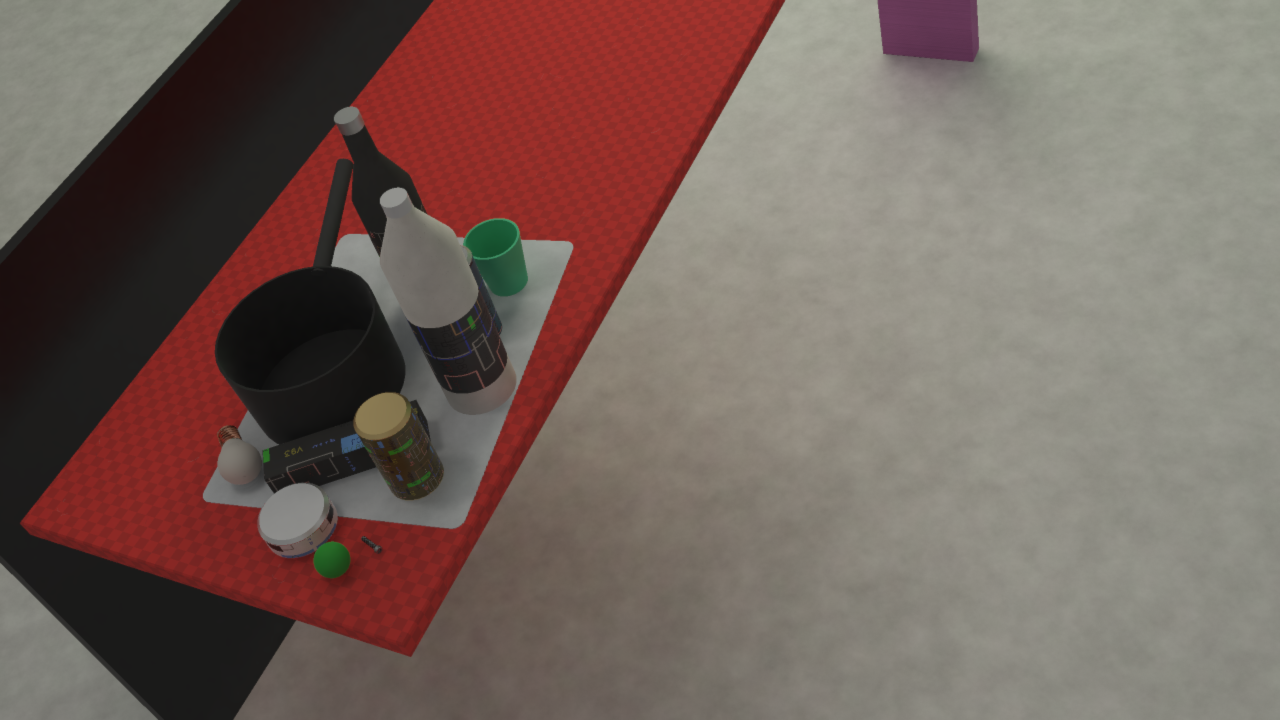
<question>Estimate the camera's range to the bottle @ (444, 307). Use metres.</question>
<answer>1.54 m, roughly.</answer>
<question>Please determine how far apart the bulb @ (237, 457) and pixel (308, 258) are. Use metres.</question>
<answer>I get 0.38 m.</answer>
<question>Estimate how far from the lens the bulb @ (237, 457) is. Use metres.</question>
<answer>The depth is 1.65 m.</answer>
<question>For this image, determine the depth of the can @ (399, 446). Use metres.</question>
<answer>The can @ (399, 446) sits about 1.54 m away.</answer>
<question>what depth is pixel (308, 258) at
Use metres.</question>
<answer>I'd estimate 1.93 m.</answer>
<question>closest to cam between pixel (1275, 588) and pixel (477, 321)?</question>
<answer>That's pixel (477, 321).</answer>
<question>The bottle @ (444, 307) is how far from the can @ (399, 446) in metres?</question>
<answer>That's roughly 0.16 m.</answer>
